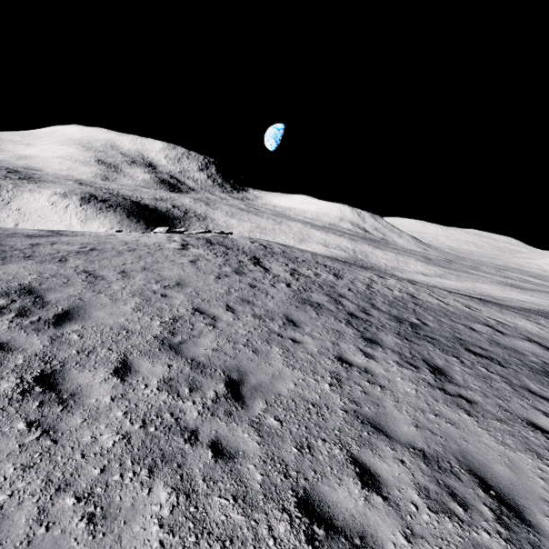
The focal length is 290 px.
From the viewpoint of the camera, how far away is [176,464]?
3402mm

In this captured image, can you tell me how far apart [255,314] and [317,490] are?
221 inches

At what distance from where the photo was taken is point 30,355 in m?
4.74

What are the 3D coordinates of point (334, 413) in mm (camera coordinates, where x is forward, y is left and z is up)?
(5033, -1054, -2431)

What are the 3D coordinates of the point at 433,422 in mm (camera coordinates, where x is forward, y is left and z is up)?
(5412, -2974, -2781)

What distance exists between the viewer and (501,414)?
20.6 ft

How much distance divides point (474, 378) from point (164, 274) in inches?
406

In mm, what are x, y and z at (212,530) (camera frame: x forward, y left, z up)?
(2787, 611, -2512)

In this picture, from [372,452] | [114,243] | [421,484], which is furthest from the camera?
[114,243]

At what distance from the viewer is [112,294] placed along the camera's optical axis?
7.90 meters

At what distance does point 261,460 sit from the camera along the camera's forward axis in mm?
3729

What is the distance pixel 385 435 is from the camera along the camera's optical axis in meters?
4.74

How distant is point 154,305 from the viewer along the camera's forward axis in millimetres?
7816

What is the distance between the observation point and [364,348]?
812 cm

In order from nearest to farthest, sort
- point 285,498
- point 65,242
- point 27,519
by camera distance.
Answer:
point 27,519 < point 285,498 < point 65,242

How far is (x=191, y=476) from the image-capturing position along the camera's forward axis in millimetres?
3292

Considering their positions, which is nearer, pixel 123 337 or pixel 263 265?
pixel 123 337

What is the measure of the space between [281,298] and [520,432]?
7406 millimetres

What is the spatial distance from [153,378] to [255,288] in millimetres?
7009

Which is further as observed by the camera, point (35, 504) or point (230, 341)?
point (230, 341)

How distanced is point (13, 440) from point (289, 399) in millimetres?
3765

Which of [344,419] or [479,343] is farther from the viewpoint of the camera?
[479,343]

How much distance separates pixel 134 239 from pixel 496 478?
665 inches
